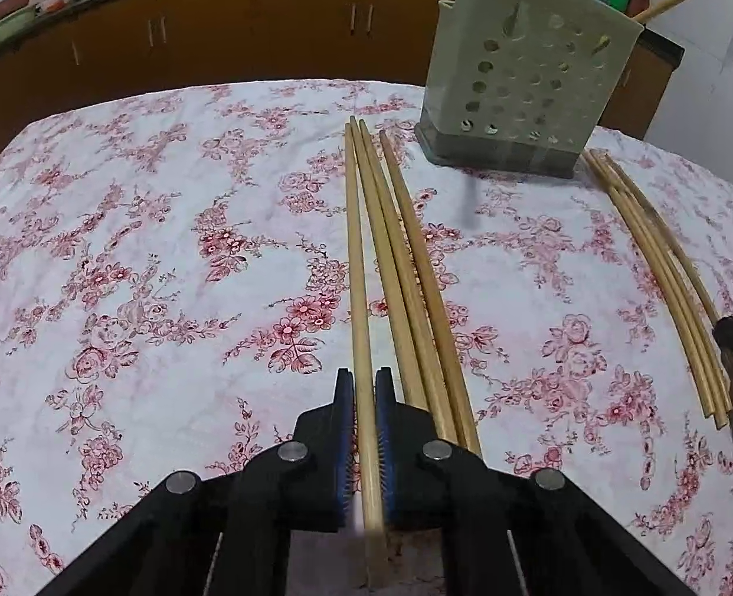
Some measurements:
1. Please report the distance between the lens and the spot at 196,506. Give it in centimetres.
6.2 cm from the camera.
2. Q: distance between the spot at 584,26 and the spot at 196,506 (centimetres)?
Approximately 28.1 cm.
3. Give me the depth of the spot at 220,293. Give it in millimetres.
Looks like 151 mm.
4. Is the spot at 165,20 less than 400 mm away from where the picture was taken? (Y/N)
N
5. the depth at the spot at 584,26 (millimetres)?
144 mm from the camera.
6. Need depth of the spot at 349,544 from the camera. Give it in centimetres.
The depth is 9.8 cm.
